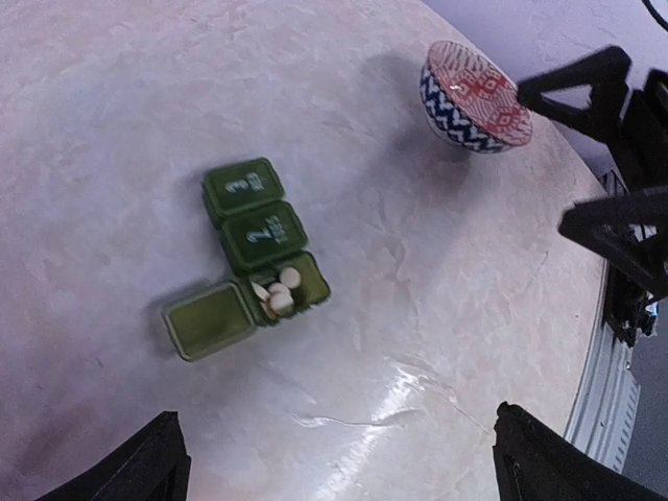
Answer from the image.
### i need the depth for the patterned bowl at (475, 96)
~32.6 cm

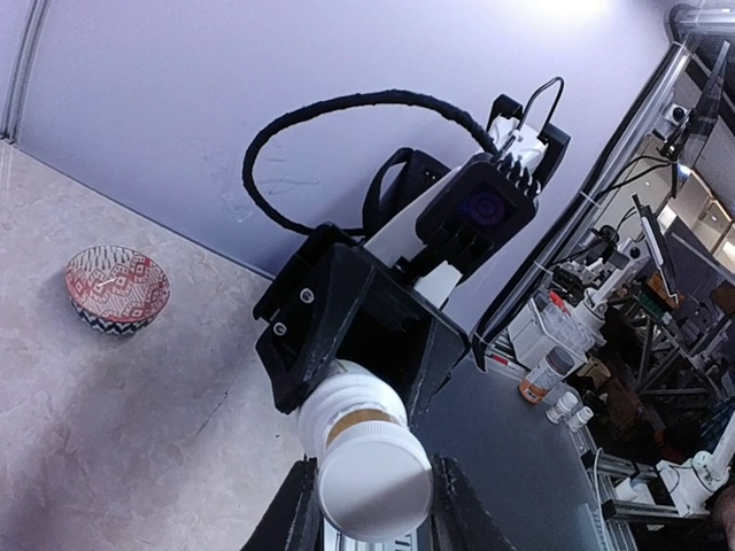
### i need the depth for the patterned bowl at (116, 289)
~40.2 cm

